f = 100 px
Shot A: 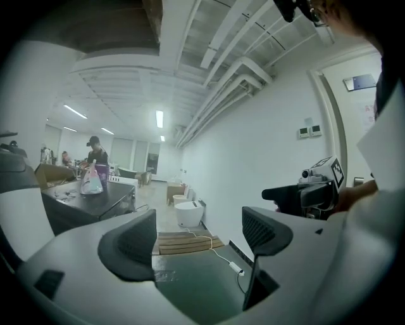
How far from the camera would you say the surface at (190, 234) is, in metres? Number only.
1.49
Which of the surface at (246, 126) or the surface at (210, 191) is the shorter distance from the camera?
surface at (246, 126)
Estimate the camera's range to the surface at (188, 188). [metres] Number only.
2.85
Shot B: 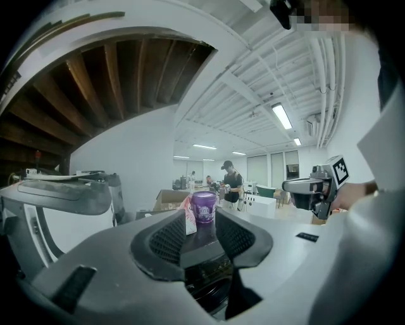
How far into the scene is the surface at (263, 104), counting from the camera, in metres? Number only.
1.35
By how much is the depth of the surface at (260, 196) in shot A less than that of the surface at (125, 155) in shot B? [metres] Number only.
0.32
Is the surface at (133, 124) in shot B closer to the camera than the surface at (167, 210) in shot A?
Yes
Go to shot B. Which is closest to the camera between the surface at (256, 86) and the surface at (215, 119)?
surface at (256, 86)
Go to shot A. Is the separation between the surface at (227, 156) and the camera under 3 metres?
Yes
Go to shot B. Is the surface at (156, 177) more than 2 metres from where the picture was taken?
No
